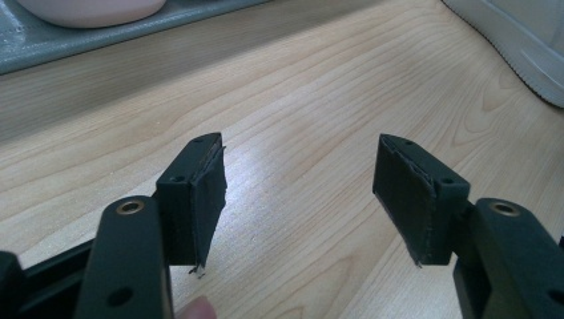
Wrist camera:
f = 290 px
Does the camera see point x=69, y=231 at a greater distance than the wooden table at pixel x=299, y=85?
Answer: No.
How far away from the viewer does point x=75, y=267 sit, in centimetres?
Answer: Somewhere near 7 centimetres.
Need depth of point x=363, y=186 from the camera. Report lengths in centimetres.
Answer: About 19 centimetres.
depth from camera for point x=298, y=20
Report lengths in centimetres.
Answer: Its depth is about 26 centimetres.
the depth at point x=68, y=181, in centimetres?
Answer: About 14 centimetres from the camera.
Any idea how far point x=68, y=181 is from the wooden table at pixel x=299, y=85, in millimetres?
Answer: ~157 millimetres
